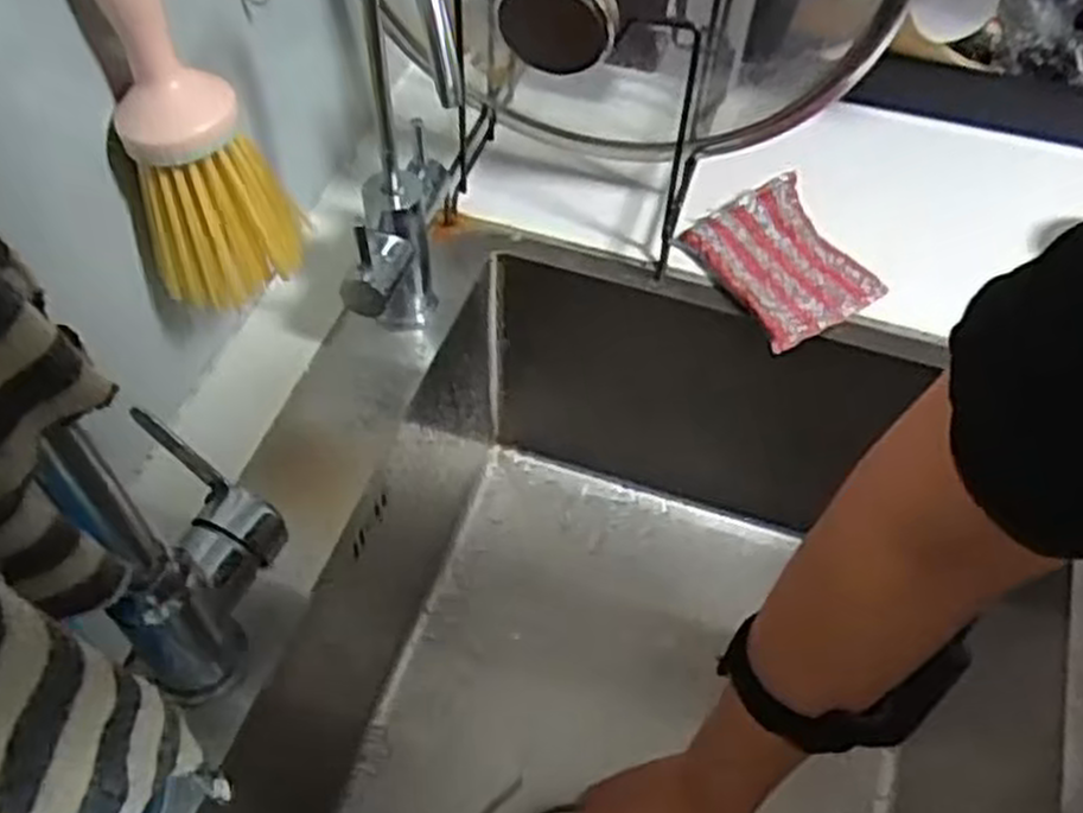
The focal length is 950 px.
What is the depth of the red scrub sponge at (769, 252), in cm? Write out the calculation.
Opposite edges: (729, 201), (832, 329)
Actual size ≈ 10.2 cm
Size in the image = sqrt((832 - 729)^2 + (329 - 201)^2) = 164 px
Distance = focal length * actual size / size in the image = 950 * 10.2 / 164 = 59.1 cm
